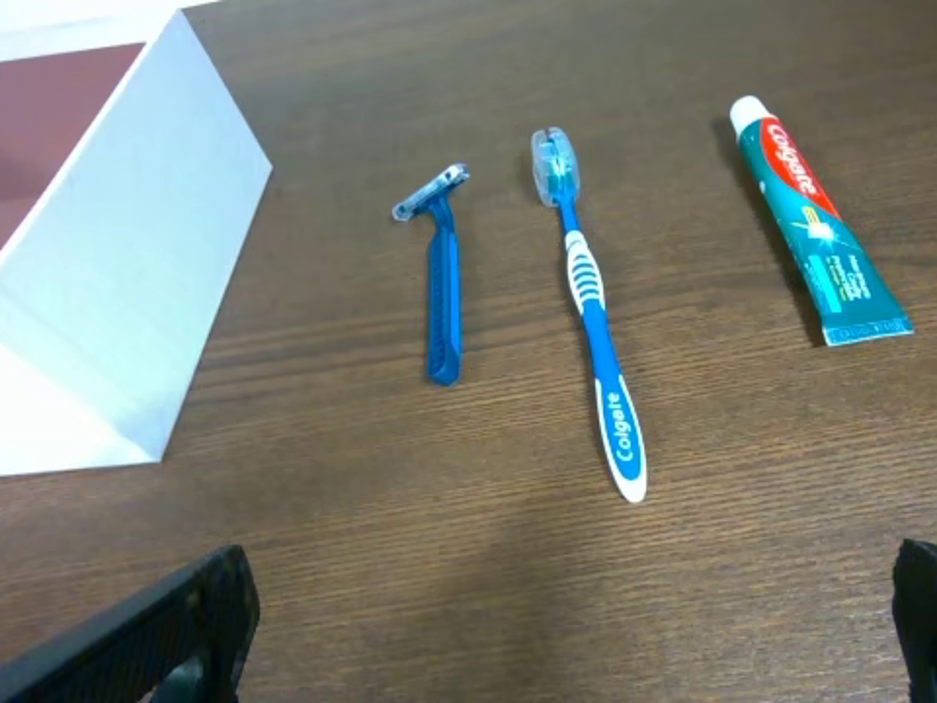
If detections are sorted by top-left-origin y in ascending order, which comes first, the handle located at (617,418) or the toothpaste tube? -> The toothpaste tube.
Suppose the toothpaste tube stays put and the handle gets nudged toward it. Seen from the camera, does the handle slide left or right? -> Right.
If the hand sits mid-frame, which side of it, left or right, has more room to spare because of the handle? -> Left.
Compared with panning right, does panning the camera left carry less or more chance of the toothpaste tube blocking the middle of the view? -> Less.
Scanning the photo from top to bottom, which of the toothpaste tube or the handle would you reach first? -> The toothpaste tube.
